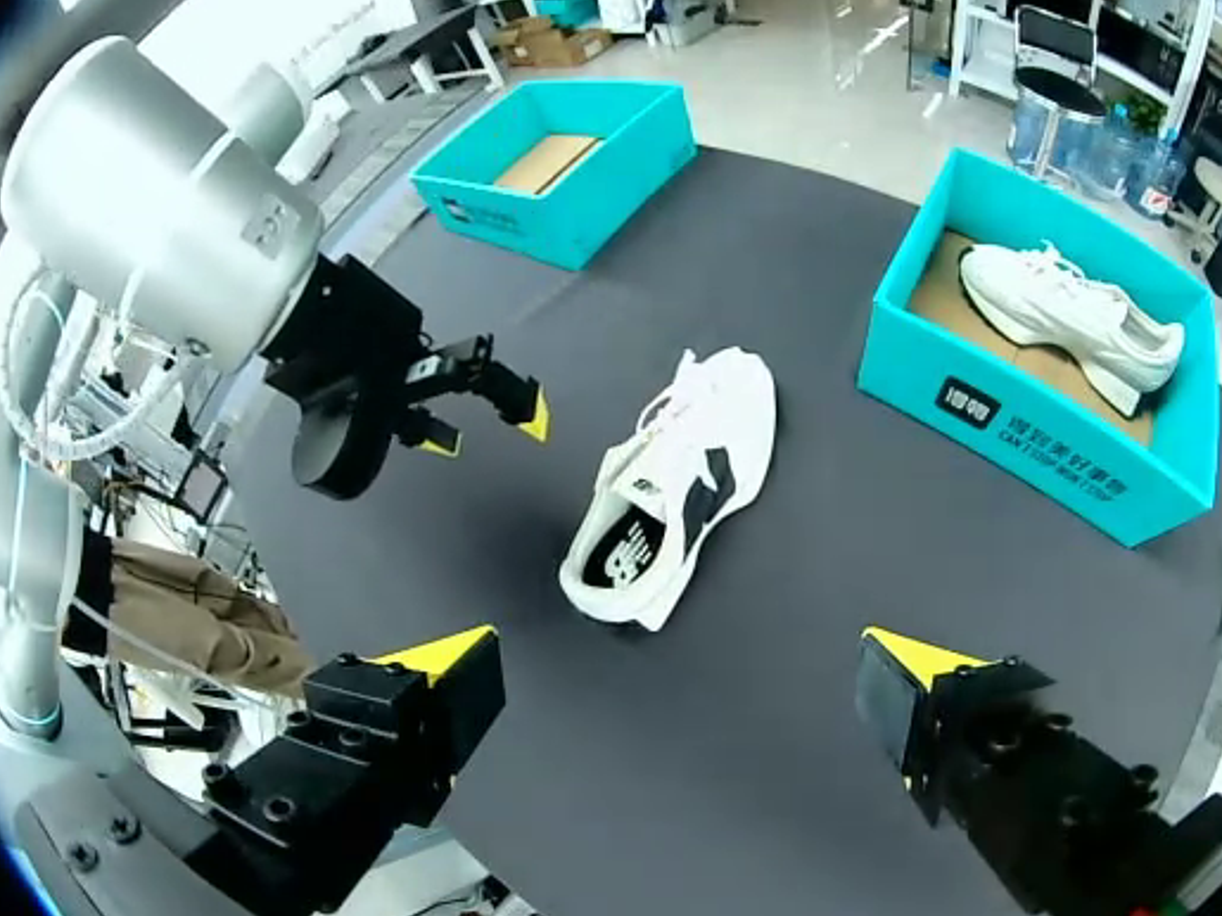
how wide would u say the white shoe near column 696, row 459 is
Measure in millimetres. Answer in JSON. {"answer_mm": 113}
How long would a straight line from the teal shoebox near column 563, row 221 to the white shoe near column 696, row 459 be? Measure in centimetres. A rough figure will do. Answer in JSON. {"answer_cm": 37}
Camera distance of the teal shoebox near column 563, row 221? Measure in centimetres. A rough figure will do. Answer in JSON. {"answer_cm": 57}
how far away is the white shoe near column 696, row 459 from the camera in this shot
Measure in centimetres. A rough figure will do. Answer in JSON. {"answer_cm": 42}
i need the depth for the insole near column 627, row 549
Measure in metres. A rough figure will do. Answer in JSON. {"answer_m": 0.44}
